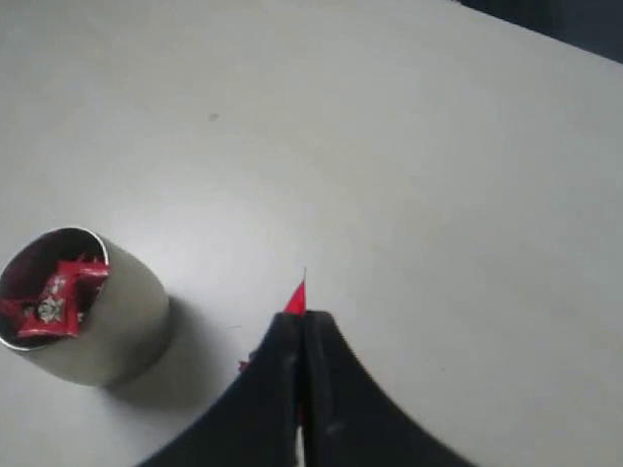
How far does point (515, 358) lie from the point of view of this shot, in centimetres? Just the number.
25.5
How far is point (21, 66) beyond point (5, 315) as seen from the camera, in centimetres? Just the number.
24.7
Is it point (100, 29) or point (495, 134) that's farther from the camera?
point (100, 29)
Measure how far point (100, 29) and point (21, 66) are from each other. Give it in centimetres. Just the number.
8.8
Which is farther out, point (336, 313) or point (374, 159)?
point (374, 159)
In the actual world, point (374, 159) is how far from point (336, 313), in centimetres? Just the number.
11.0
